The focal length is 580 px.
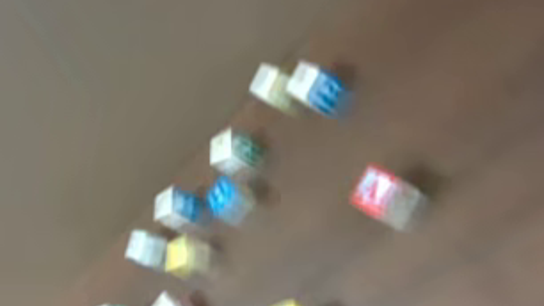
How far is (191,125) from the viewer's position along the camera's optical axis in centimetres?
61.8

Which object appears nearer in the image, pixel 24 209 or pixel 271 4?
pixel 271 4

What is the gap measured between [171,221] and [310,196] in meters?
0.178

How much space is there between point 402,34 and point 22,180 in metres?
0.414

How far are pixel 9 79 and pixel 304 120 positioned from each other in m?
0.275

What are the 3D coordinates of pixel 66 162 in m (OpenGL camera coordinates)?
(-0.222, -0.010, -0.604)

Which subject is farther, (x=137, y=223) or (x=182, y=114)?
(x=137, y=223)

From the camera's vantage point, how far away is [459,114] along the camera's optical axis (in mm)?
417

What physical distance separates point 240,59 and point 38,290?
428mm

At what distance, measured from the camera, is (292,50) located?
585mm

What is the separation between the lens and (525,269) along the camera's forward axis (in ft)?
1.126

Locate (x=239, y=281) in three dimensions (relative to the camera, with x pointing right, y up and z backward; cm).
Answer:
(-3.0, -11.5, -51.0)

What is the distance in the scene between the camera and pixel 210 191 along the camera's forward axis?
53.6 centimetres

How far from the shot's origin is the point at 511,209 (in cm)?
36.4

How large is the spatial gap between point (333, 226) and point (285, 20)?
0.212 m

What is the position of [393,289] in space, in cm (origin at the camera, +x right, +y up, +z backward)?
(8.2, -9.3, -39.7)

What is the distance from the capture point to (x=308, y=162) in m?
0.507

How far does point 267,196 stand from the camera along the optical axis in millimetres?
527

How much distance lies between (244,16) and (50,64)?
18.5cm

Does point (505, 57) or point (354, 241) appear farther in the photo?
point (354, 241)

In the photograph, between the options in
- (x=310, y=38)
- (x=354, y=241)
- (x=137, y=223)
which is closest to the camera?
(x=354, y=241)

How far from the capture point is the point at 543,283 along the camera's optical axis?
0.333 m

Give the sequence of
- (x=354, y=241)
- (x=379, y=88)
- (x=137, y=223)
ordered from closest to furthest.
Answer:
(x=354, y=241), (x=379, y=88), (x=137, y=223)
